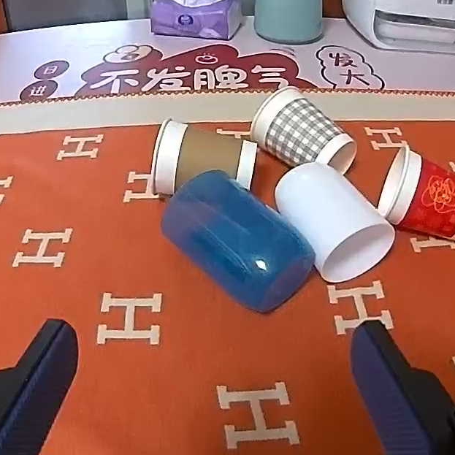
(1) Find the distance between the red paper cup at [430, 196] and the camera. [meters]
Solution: 0.342
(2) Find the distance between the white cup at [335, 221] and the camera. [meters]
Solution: 0.323
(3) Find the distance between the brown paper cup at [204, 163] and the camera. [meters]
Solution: 0.371
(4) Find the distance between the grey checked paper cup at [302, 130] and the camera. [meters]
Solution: 0.404
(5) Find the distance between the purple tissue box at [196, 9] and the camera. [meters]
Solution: 0.681
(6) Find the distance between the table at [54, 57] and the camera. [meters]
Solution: 0.674
